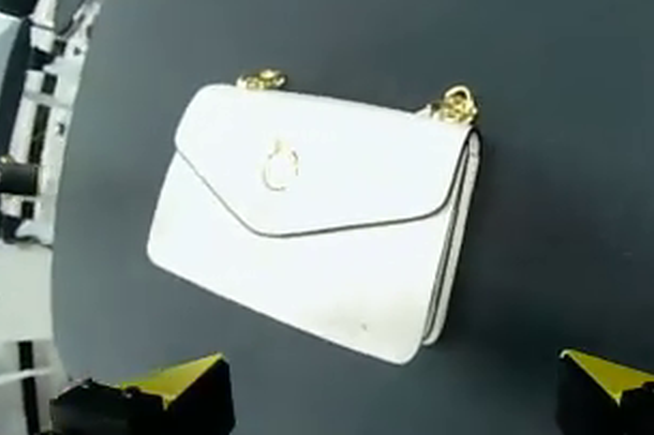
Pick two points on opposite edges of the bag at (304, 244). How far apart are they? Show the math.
Physical size: about 13.1 cm
Edges: (284, 321), (343, 102)
Apparent size = sqrt((343 - 284)^2 + (321 - 102)^2) = 227 px
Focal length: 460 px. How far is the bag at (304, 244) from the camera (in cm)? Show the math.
Depth = focal length * physical size / apparent size = 460 * 13.1 / 227 = 26.5 cm
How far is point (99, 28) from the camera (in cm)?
55.9
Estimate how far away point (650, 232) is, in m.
0.226
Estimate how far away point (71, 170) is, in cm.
54.0
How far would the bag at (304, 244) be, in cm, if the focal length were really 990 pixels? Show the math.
Depth = focal length * physical size / apparent size = 990 * 13.1 / 227 = 57.1 cm
